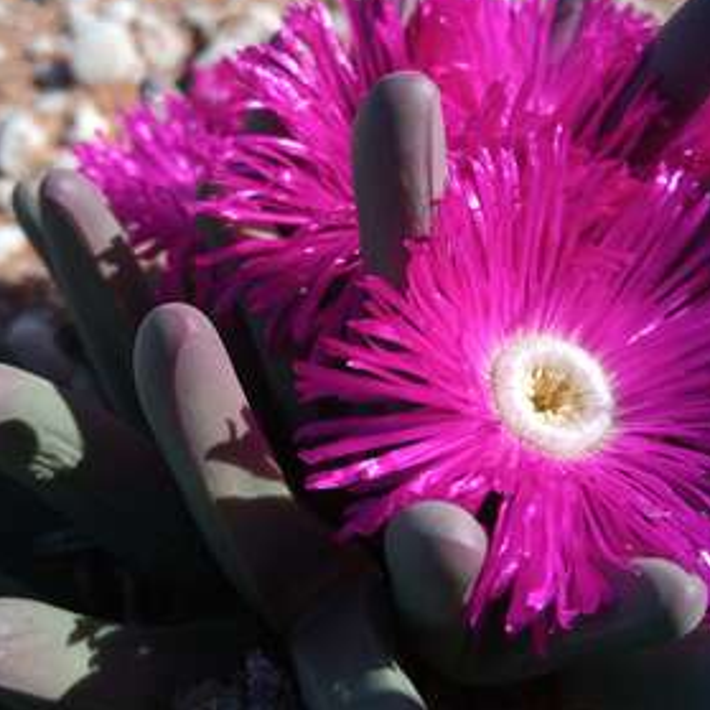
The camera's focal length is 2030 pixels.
the finger-shaped succulent leaf located at <232, 469>, width
Answer in a sentence.
Side to side, the width of the finger-shaped succulent leaf located at <232, 469> is about 0.8 cm.

Could you estimate how far the flower center located at <553, 395> is from the camera? Answer in a sentence.
The flower center located at <553, 395> lies at roughly 18.4 cm from the camera.

Check whether the flower center located at <553, 395> measures more than 2.2 cm from side to side. True or false?
false

Next, the distance between the magenta flower located at <576, 388> and the finger-shaped succulent leaf located at <232, 469>. Answer in a sentence.
Taking depth into account, the magenta flower located at <576, 388> and the finger-shaped succulent leaf located at <232, 469> are 3.3 cm apart.

Tell me the distance between the camera and the finger-shaped succulent leaf located at <232, 469>. Answer in a sentence.
The camera sees the finger-shaped succulent leaf located at <232, 469> at a depth of 17.7 cm.

What's the depth of the magenta flower located at <576, 388> in this frame? Answer in a sentence.
From the lens, the magenta flower located at <576, 388> is about 18.6 cm away.

